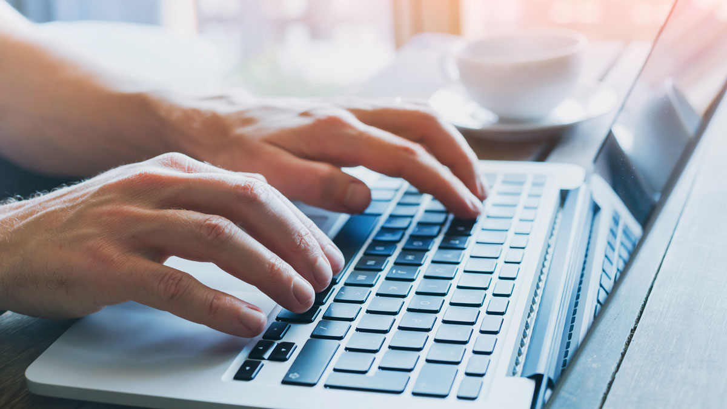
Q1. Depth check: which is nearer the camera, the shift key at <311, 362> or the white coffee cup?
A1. The shift key is in front.

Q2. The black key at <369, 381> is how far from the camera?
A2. That's 46.0 cm.

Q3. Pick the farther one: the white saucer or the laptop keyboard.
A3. My answer is the white saucer.

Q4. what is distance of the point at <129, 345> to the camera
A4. Its depth is about 49.6 cm.

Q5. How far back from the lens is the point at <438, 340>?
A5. Around 48.2 cm.

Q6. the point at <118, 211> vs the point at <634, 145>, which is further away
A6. The point at <634, 145> is further away.

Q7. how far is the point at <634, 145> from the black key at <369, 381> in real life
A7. I'd say 25.8 cm.

